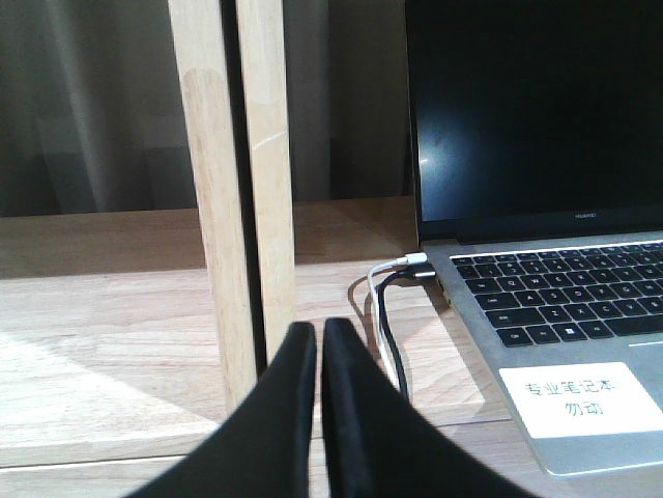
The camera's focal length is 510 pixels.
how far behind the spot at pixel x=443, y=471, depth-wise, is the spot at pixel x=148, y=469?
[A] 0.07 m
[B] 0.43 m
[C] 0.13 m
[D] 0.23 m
[D]

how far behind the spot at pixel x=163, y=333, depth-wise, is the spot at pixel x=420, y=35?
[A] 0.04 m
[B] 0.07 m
[B]

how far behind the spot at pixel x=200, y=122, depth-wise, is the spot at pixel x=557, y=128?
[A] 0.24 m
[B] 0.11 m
[A]

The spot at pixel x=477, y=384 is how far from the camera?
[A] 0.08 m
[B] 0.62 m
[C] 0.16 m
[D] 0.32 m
[D]

